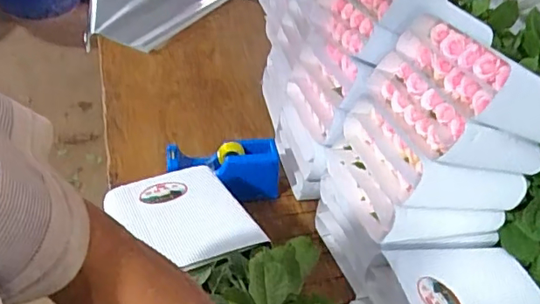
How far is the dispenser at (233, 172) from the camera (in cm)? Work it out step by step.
Edge pixels: (166, 171), (279, 163)
Real size ≈ 20.6 cm
Size in the image = √((279 - 166)² + (171 - 163)²) = 113 px
Focal length ≈ 530 px
Distance from the camera = focal length × real size / size in the image = 530 × 20.6 / 113 = 96.6 cm
